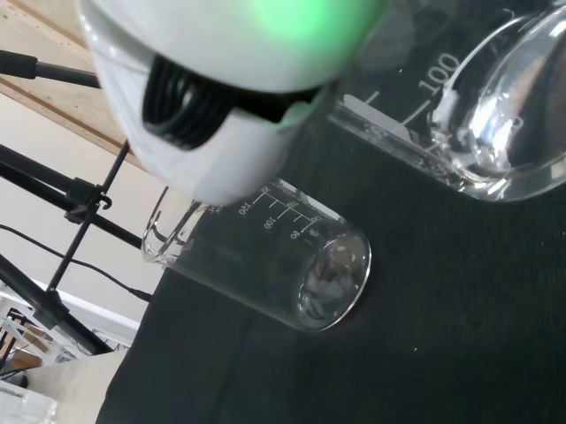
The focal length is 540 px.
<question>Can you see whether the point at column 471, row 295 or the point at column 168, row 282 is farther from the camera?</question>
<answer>The point at column 168, row 282, I'd say.</answer>
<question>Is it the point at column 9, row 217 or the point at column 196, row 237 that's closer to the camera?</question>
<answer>The point at column 196, row 237 is closer.</answer>
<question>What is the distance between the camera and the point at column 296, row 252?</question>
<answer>Roughly 277 mm.</answer>
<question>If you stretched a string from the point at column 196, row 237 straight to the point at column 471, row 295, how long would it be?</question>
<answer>My estimate is 118 mm.</answer>
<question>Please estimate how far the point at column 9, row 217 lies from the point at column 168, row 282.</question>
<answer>Around 1616 mm, point to point.</answer>
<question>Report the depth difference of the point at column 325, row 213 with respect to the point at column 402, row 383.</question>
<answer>by 67 mm</answer>
